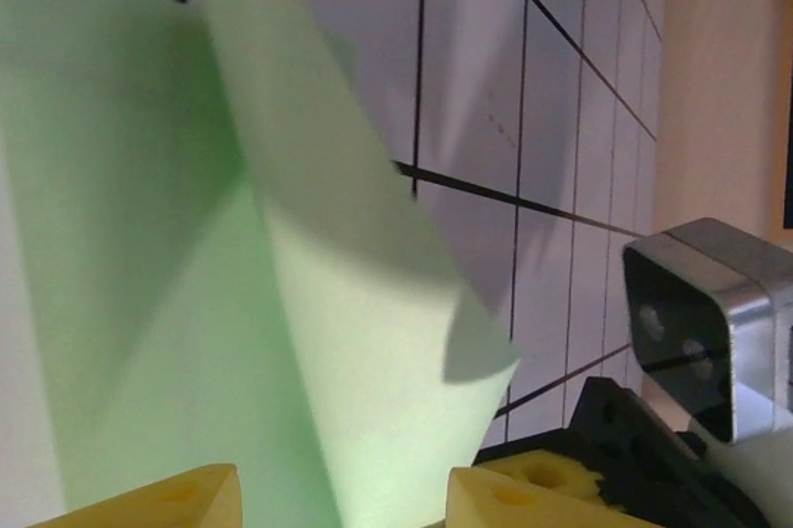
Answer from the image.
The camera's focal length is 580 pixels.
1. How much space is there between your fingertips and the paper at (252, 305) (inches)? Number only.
2
